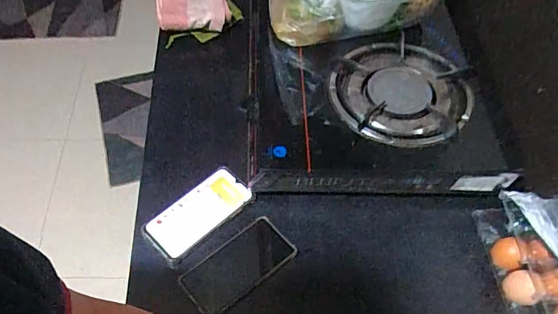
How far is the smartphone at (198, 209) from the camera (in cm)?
63.5
